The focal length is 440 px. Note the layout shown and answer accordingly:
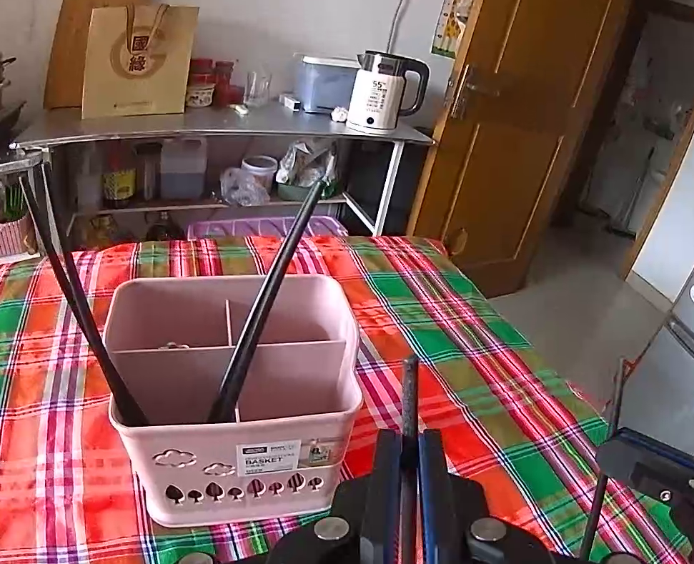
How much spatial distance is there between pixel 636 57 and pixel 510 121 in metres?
2.314

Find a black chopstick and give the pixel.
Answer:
(411, 392)

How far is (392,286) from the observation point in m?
0.564

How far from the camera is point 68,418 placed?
0.306 metres

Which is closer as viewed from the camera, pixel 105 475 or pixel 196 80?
pixel 105 475

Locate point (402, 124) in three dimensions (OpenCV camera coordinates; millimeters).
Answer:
(168, -516, 1364)

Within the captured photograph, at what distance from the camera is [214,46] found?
1.289 metres

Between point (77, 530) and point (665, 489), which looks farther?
point (77, 530)

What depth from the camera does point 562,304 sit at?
2.103 meters

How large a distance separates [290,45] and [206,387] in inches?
56.94

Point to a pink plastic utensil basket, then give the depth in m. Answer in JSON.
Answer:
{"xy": [295, 385], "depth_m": 0.274}

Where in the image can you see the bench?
(26, 542)

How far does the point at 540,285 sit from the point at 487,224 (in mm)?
772

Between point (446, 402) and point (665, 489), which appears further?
point (446, 402)

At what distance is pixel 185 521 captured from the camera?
0.847 feet

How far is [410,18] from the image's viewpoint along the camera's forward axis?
146.6 centimetres

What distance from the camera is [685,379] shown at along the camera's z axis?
79.0 centimetres

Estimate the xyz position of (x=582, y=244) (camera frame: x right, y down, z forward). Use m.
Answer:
(1.726, -0.315, 2.915)

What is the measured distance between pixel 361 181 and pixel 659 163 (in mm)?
3148

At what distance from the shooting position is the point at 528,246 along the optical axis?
1.909 m
